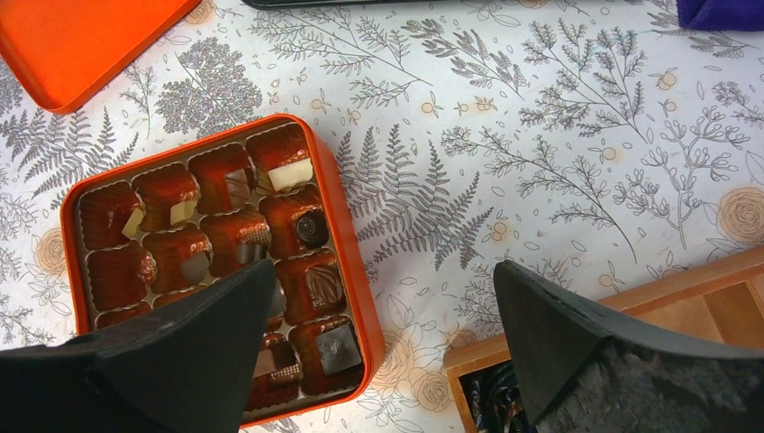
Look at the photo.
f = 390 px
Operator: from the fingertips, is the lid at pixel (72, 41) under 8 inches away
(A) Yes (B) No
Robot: B
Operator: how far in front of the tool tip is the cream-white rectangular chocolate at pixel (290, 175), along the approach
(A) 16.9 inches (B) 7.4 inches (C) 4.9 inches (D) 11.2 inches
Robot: C
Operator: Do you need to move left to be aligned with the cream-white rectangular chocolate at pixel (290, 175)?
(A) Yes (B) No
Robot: A
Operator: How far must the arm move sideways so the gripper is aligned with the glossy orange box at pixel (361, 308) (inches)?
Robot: 0.6 inches left
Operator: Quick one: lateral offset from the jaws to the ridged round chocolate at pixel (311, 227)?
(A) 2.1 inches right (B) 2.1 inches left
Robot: B
